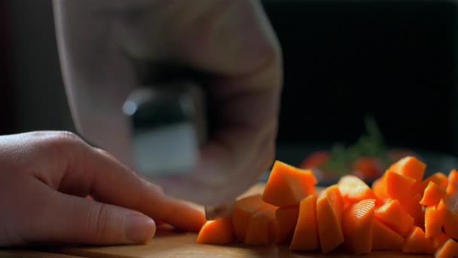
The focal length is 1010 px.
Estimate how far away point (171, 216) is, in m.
0.53
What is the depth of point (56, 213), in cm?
48.2
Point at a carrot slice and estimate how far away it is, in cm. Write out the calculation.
Position in the image: (330, 218)
Opposite edges: (329, 252), (331, 185)
Apparent size = sqrt((331 - 329)^2 + (252 - 185)^2) = 67 px
Actual size: about 3.1 cm
Depth = focal length * actual size / apparent size = 1010 * 3.1 / 67 = 46.7 cm
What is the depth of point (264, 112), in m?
0.34
